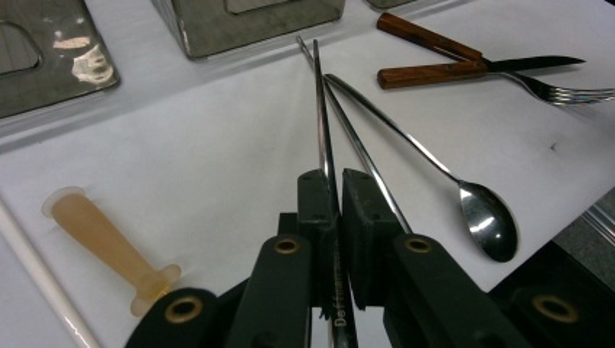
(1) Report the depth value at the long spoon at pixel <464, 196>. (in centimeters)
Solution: That's 20.3 cm.
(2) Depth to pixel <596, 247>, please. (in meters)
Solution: It's roughly 0.207 m from the lens.
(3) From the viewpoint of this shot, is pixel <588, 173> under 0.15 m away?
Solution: No
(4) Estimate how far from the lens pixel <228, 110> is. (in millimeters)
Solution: Roughly 227 mm.
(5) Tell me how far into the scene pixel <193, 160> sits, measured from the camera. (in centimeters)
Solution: The depth is 20.3 cm.
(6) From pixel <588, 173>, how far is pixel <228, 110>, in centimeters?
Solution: About 27.1 cm apart.
